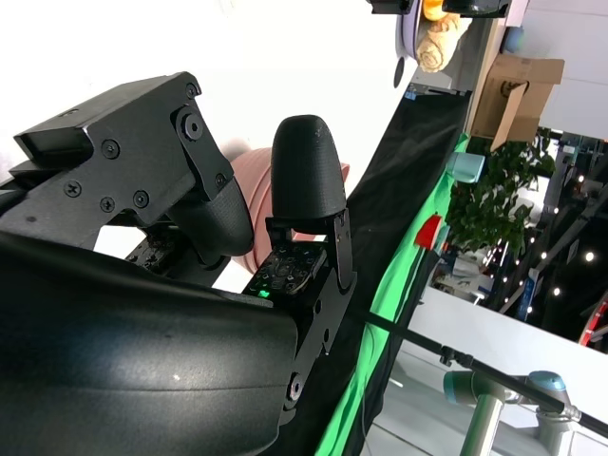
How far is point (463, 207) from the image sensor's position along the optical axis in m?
3.370

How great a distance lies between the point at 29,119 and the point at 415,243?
867 mm

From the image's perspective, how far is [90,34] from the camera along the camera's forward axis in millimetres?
198

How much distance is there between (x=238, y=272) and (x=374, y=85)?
422 millimetres

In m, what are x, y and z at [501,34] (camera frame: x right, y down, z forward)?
(0.885, -0.891, 1.685)

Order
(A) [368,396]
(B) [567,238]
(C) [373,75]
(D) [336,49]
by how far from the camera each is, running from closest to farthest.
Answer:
1. (D) [336,49]
2. (C) [373,75]
3. (A) [368,396]
4. (B) [567,238]

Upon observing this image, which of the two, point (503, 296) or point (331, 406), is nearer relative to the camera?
point (331, 406)

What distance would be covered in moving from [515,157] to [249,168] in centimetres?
363.3

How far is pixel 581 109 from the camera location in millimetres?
2010

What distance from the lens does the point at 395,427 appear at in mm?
1572

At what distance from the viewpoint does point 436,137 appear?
1.006 meters

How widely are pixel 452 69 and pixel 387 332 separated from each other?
1.319 metres

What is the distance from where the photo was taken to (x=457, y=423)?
1.552 meters

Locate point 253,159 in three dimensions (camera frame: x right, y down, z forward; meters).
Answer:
(-0.046, -0.061, 0.323)

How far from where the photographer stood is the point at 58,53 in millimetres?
187

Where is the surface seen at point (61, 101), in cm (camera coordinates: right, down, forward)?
(-12.8, -6.8, 19.4)

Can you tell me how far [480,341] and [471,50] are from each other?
1325 millimetres

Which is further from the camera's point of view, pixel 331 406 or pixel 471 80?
pixel 471 80

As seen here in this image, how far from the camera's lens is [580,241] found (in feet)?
14.020

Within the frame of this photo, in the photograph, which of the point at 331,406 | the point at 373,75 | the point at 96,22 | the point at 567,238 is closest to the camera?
the point at 96,22

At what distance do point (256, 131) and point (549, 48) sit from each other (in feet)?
7.005

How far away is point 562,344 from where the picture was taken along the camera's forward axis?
5.508ft

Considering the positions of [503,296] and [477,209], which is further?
[503,296]
